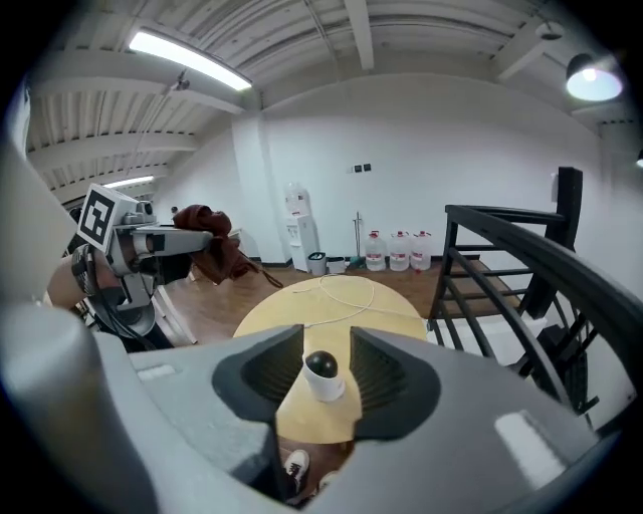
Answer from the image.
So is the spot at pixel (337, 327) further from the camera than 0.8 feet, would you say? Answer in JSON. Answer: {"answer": true}
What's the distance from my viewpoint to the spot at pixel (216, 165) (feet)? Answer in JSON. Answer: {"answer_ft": 6.6}
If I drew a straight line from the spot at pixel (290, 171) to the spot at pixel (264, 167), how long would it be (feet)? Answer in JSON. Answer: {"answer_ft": 1.1}
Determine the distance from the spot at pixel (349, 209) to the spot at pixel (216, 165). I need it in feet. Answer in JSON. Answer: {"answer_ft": 7.6}
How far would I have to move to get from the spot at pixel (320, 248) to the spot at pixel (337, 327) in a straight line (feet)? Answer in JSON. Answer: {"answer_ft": 5.6}
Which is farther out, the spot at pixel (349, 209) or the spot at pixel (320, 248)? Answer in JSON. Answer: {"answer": "spot at pixel (320, 248)"}
